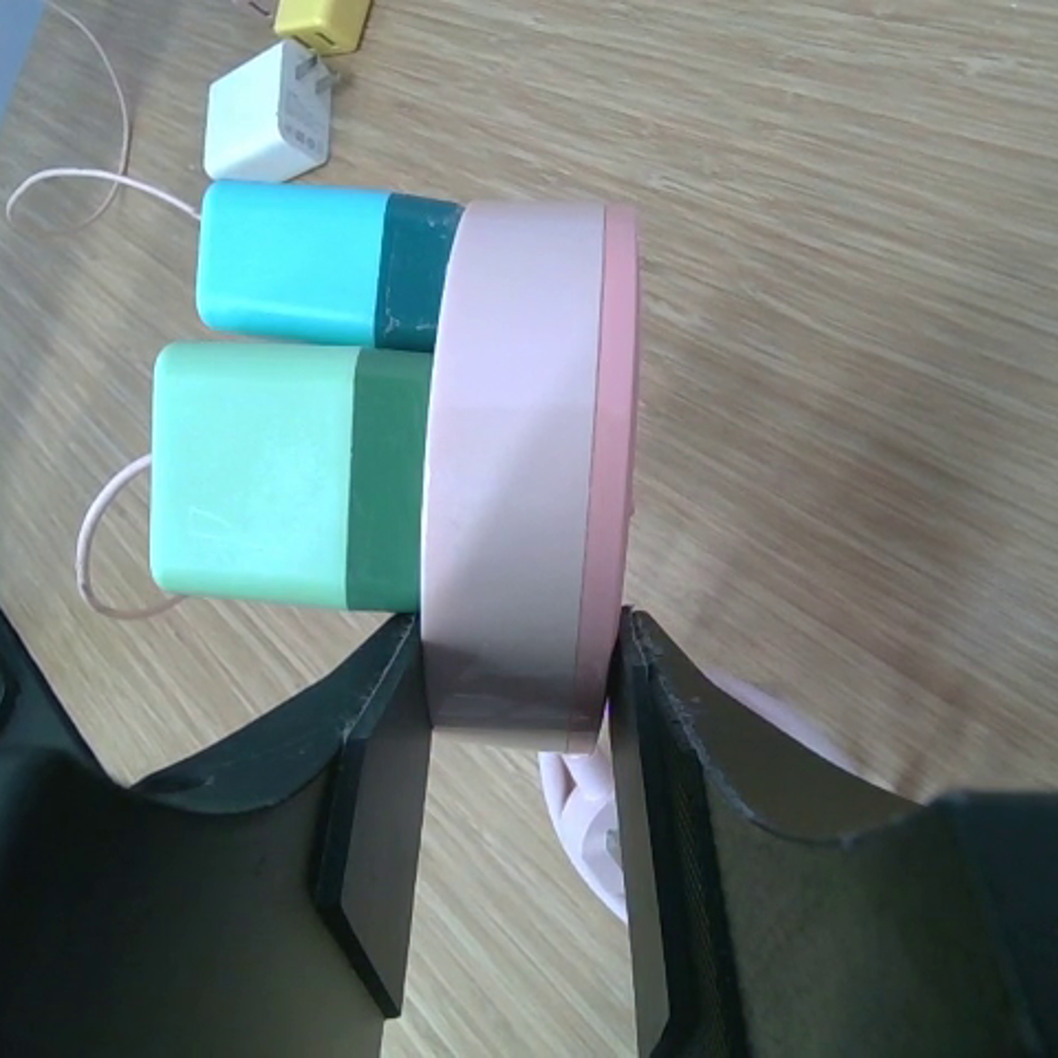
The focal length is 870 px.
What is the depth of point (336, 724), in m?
0.092
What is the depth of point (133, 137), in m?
0.530
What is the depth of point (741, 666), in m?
0.267
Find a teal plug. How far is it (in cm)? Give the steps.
Pixel: (287, 446)
Opposite edges: (280, 601), (294, 348)
Span in the image = sqrt((294 - 280)^2 + (601 - 348)^2) = 253 px
Actual span: about 3.9 cm
Depth = focal length * actual span / span in the image = 870 * 3.9 / 253 = 13.4 cm
